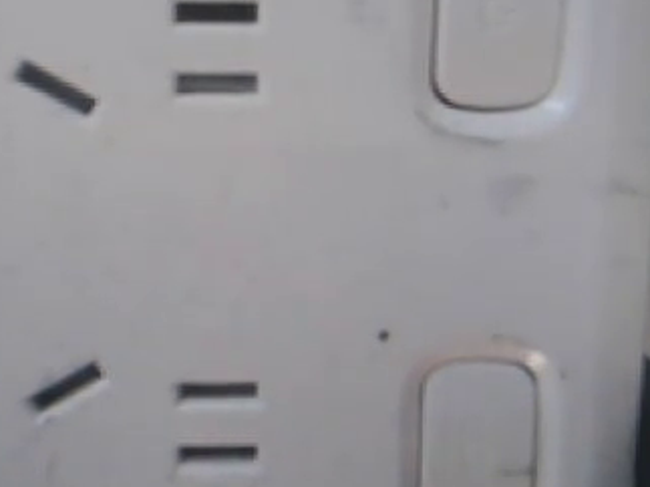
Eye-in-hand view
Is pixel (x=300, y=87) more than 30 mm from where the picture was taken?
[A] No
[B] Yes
[B] Yes
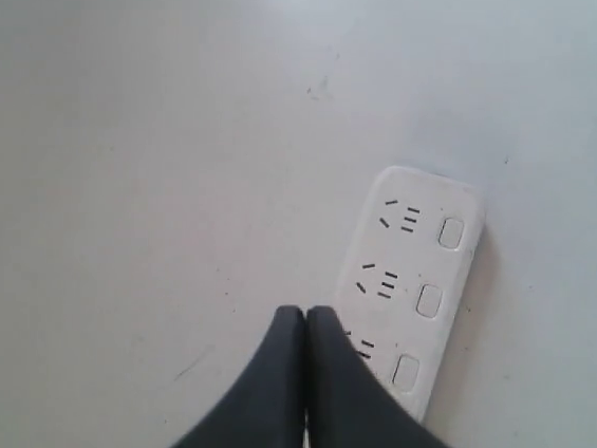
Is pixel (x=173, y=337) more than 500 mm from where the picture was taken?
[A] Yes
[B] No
[B] No
